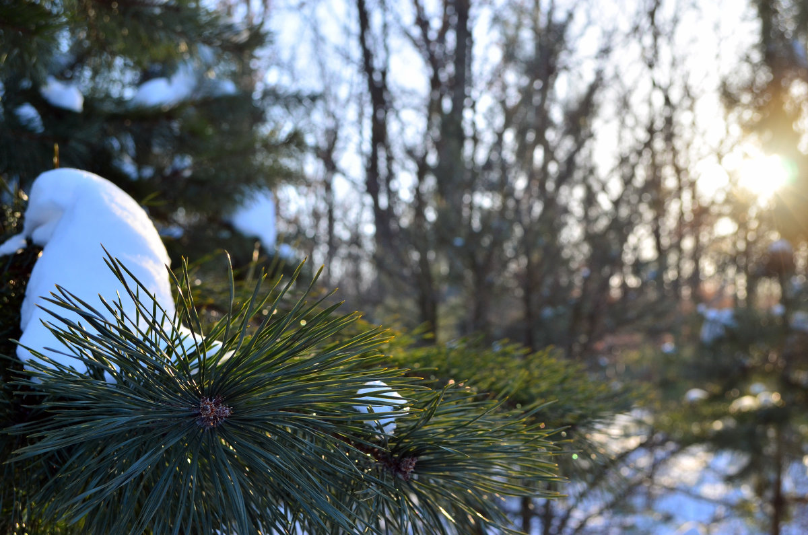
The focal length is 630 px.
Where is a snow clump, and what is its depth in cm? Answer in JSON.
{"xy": [165, 89], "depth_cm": 154.7}
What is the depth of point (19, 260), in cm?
75.2
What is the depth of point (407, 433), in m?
0.677
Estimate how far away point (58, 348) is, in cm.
67.4
